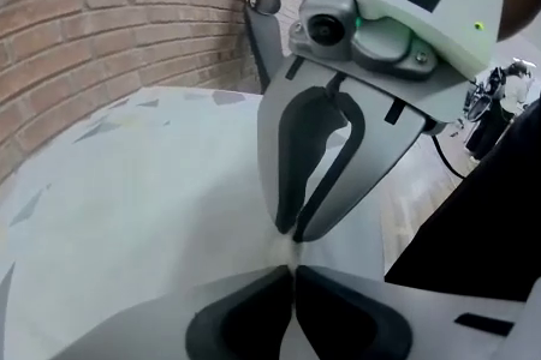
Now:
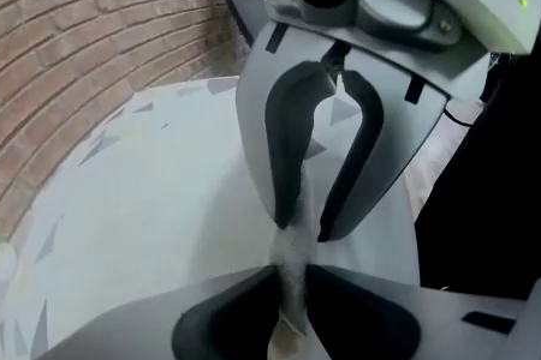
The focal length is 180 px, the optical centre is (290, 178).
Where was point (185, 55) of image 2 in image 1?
[196, 63]
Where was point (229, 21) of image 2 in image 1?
[243, 39]
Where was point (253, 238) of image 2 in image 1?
[234, 235]
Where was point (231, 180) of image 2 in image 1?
[222, 183]
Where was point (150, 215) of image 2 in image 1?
[140, 201]
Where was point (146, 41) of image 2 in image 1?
[163, 40]
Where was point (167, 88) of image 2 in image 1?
[174, 89]
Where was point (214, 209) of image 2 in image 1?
[202, 205]
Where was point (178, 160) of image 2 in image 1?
[175, 157]
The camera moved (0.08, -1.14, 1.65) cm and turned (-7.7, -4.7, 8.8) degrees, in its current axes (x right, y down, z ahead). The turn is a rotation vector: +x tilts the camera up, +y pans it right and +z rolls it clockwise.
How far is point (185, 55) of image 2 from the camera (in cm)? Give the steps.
In image 1: (196, 63)
Lens distortion: too large to triangulate
Depth by eye ≈ 52.6 cm
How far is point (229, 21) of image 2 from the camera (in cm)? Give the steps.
In image 1: (243, 39)
Lens distortion: too large to triangulate
Depth by eye ≈ 69.2 cm
